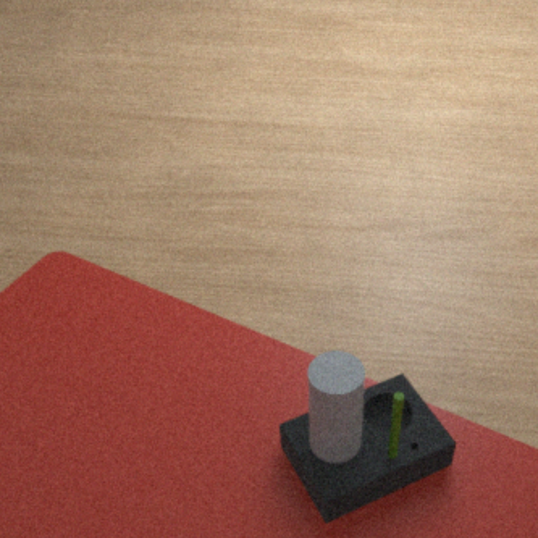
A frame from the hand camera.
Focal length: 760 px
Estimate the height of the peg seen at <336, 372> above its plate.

Roughly 0.060 meters

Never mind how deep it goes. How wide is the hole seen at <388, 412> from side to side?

Roughly 0.029 meters

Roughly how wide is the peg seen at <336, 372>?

Roughly 0.029 meters

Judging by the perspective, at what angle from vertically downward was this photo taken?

Roughly 48 deg

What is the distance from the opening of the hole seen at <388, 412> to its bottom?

Roughly 0.009 meters

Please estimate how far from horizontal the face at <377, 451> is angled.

Roughly 0 deg

